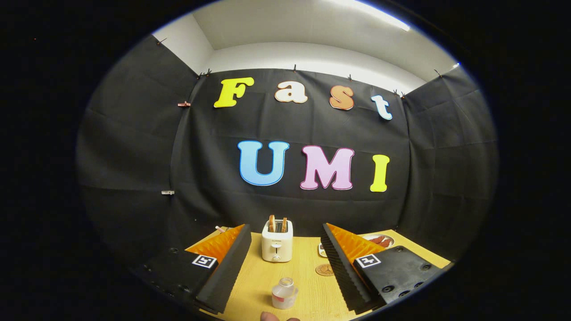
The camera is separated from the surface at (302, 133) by 0.886 m.
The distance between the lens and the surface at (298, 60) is 1.035 m.
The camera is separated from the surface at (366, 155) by 0.912 m.
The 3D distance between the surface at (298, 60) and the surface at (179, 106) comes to 1.146 m.
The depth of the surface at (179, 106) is 0.759 m.
